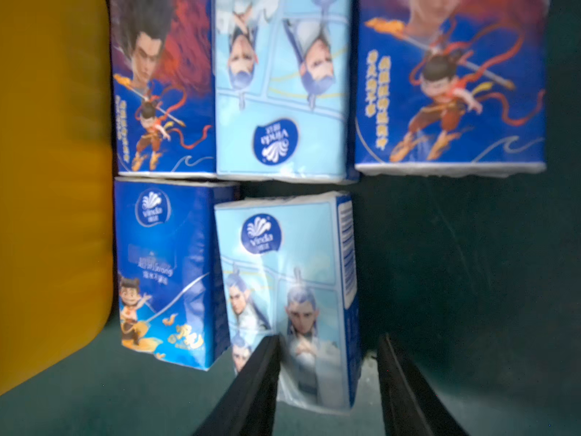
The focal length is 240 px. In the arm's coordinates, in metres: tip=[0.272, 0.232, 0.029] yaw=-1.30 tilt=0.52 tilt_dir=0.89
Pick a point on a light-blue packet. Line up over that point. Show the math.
Light-blue packet: at (307, 287)
Spot straight below the gripper: (320, 355)
Gap right in the picture: about -0.003 m
Gap up in the picture: about 0.028 m
Picture right, in the arm's axes = (cos(yaw), sin(yaw)) = (cos(-1.30), sin(-1.30)) = (0.267, -0.964)
Picture up, in the arm's axes = (-sin(yaw), cos(yaw)) = (0.964, 0.267)
Move = gap right * picture right + gap up * picture up = -0.003 * (0.267, -0.964) + 0.028 * (0.964, 0.267) = (0.026, 0.010) m
Target = tip + move = (0.272, 0.232) + (0.026, 0.010) = (0.298, 0.242) m
Distance to move = sqrt(0.026^2 + 0.010^2) = 0.028 m
Lined up to begin with (within 0.02 m)? 0.028 >= 0.02, so no
